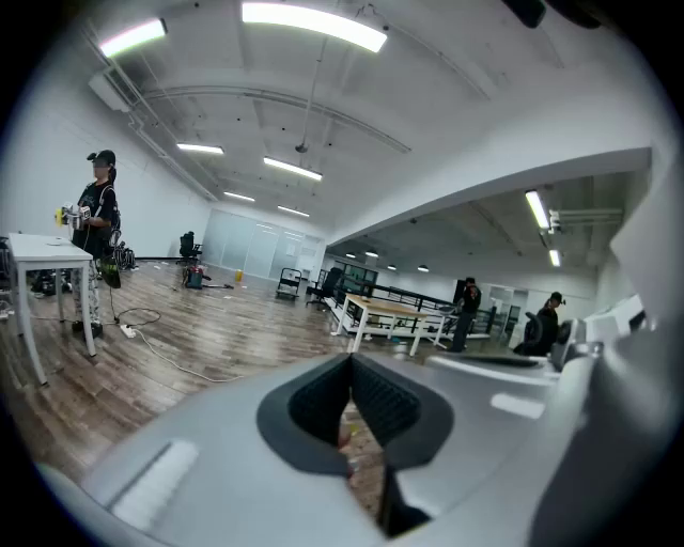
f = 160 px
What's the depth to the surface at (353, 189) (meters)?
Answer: The surface at (353, 189) sits about 4.241m away.
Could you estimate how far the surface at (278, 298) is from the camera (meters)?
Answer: The depth is 3.522m.
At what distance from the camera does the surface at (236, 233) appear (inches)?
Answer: Somewhere near 185.4in.
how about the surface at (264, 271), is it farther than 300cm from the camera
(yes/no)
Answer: yes
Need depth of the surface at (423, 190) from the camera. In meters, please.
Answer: I'd say 1.842m.
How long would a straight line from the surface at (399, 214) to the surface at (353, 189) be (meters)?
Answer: About 2.504m, straight-line.
